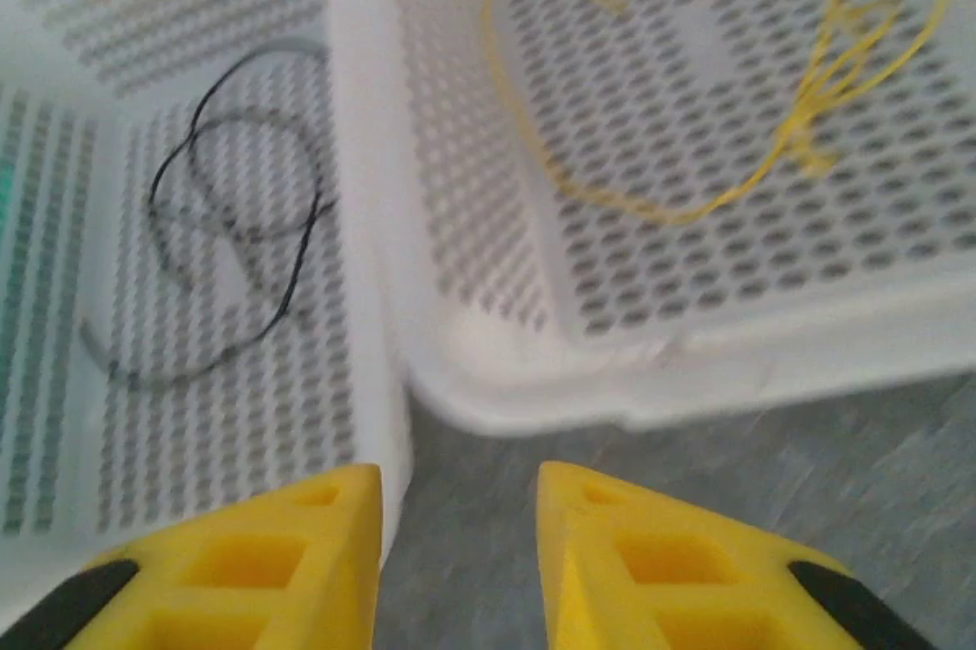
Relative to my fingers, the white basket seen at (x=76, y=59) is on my left.
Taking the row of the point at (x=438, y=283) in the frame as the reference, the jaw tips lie below it.
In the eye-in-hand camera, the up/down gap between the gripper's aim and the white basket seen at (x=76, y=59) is 0.7 cm up.
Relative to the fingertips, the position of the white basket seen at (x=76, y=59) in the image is higher.
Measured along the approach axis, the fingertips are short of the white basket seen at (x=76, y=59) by 34.1 cm.
